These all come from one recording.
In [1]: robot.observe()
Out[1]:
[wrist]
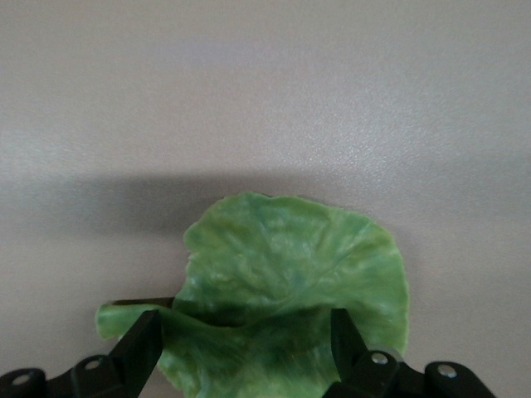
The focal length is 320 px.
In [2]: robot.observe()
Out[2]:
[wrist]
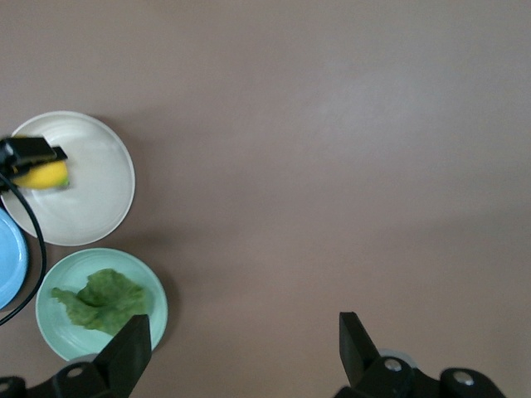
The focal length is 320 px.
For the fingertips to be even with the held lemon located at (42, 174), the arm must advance 282 millimeters.
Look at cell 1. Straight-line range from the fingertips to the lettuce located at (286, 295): 35 millimeters.
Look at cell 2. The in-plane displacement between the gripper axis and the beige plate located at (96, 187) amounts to 251 millimeters left and 42 millimeters up.
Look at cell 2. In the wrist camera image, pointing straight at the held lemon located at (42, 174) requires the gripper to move up.
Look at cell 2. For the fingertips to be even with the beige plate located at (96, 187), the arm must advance 338 millimeters.
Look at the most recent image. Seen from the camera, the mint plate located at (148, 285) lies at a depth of 496 millimeters.
